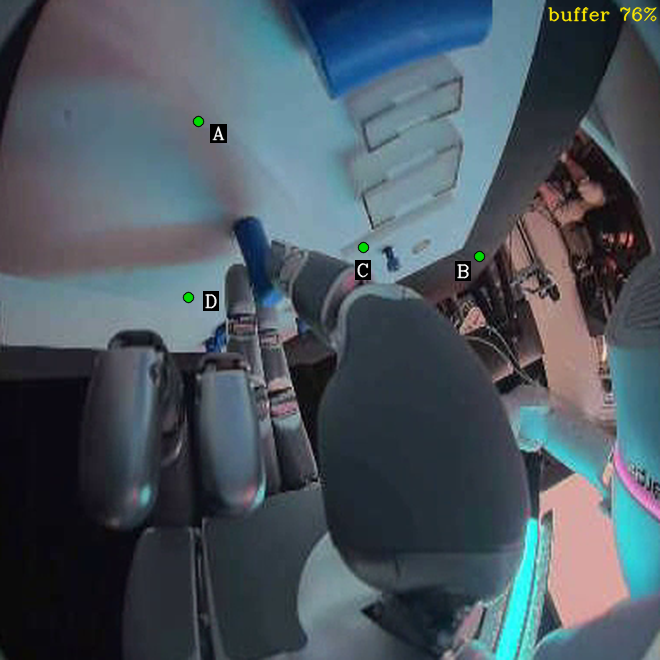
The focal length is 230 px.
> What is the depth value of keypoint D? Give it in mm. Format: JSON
{"value_mm": 171}
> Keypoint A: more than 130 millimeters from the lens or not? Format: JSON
{"value": false}
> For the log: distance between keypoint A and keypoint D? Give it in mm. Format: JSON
{"value_mm": 128}
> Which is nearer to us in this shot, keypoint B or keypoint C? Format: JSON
{"value": "keypoint C"}
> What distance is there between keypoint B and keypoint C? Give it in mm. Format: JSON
{"value_mm": 335}
